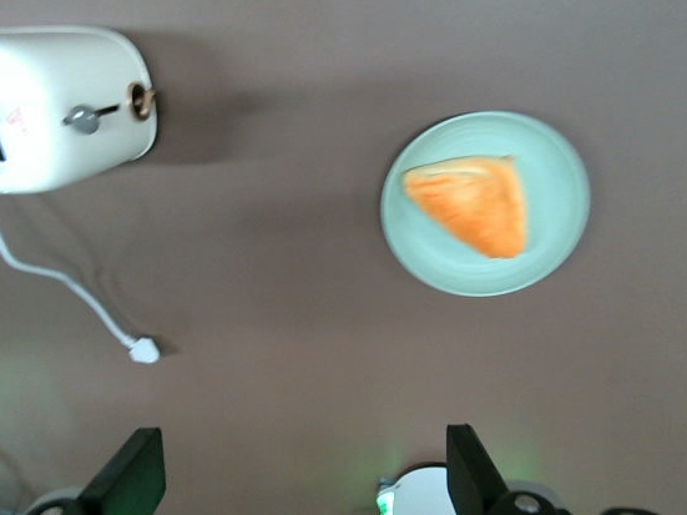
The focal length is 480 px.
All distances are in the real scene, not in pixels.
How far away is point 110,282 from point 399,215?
40.8 cm

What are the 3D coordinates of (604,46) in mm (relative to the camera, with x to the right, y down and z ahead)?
(233, -189, 428)

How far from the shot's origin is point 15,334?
2.405 feet

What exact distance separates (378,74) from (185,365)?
484 millimetres

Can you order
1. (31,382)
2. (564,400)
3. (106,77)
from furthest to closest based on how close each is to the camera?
(31,382) > (564,400) > (106,77)

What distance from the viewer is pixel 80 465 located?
0.851 metres

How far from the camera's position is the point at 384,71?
0.471m

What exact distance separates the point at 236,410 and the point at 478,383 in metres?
0.354

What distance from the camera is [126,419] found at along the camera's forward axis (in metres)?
0.771

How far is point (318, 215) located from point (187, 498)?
60.0cm

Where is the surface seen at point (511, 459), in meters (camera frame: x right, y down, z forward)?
(0.231, 0.278, 0.658)

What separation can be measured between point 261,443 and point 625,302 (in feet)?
1.766

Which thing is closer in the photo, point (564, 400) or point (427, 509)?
point (564, 400)

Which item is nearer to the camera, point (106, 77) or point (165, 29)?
point (106, 77)

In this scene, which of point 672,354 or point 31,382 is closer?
point 672,354

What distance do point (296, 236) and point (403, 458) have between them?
1.212 feet

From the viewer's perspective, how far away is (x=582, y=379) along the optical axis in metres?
0.583

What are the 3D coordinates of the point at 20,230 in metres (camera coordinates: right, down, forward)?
(-0.436, -0.037, 0.640)

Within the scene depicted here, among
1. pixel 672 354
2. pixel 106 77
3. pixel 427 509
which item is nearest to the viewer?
pixel 106 77

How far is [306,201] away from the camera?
547mm

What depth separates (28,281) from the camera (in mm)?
679

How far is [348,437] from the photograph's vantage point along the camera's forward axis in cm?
69.6

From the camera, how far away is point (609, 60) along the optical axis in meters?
0.432
